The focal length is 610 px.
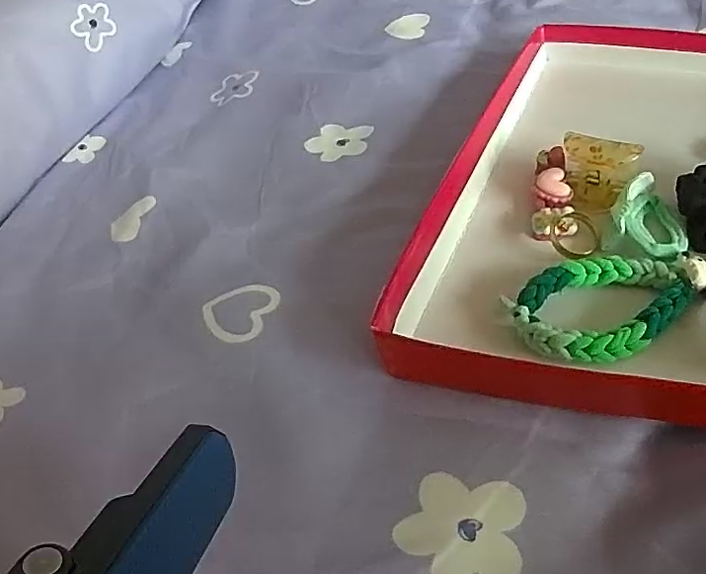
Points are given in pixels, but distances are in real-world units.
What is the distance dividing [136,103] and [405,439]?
0.423m

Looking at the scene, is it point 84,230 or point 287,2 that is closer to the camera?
point 84,230

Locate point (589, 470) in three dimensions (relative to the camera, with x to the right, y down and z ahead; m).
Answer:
(0.076, 0.062, 0.186)

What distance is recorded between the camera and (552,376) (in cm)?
19.6

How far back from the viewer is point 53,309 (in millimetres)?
324

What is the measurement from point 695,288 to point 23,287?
0.373 m

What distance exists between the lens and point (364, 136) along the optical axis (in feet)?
1.224

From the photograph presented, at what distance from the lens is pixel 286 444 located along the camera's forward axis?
0.223 meters

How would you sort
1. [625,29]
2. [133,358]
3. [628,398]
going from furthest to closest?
1. [625,29]
2. [133,358]
3. [628,398]

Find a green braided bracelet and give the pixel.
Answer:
[597, 316]

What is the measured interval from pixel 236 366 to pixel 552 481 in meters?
0.138

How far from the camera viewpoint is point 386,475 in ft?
0.667

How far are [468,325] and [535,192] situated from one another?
0.085m

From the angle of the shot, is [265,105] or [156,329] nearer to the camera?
[156,329]

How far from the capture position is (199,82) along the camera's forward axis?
49.7cm

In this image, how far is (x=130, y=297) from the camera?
313 mm

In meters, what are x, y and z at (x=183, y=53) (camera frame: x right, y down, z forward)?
(-0.173, -0.219, 0.549)

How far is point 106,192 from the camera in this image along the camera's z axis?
16.02 inches
